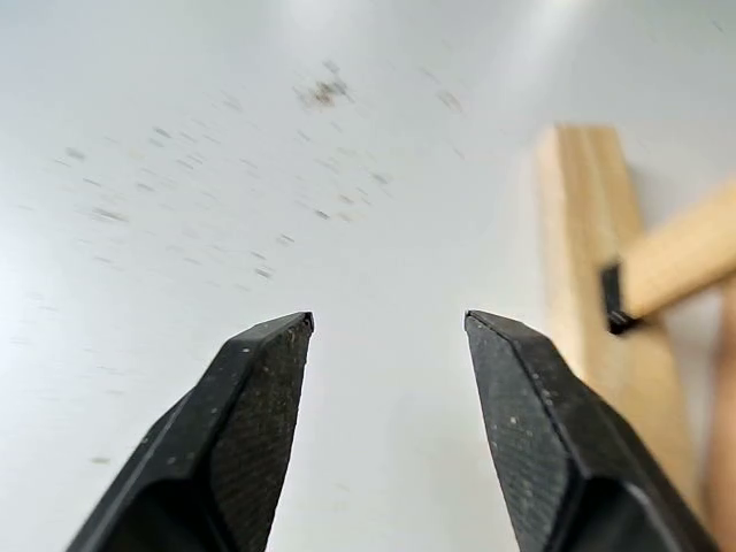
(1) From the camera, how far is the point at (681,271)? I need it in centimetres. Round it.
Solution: 11
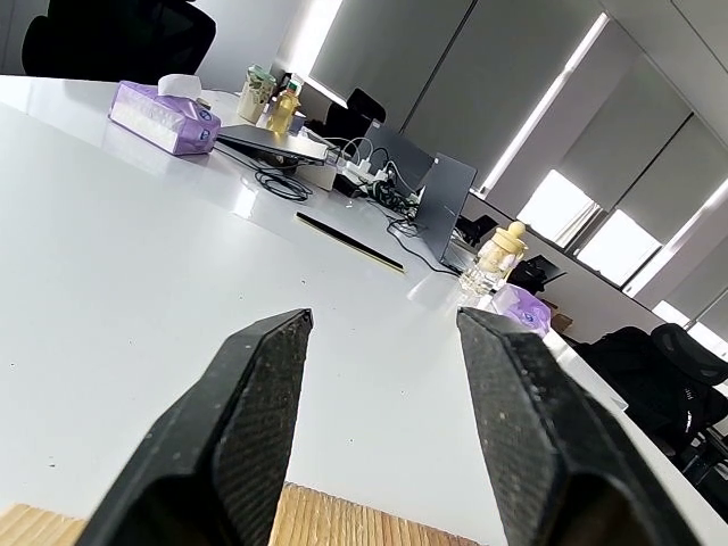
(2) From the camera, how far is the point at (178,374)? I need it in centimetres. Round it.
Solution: 21
